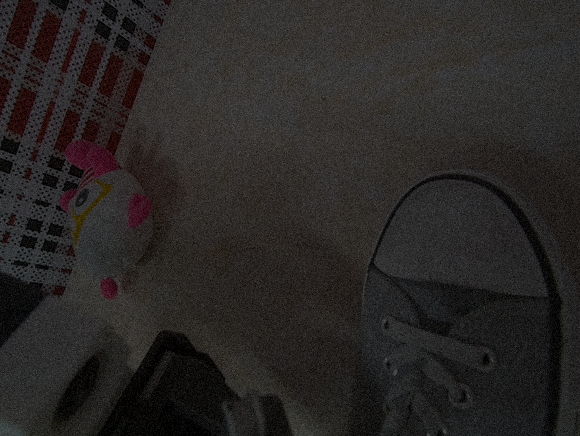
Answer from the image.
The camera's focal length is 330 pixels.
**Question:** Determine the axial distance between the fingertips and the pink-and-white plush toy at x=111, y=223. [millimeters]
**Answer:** 265 mm

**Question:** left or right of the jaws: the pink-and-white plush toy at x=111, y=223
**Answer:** Left

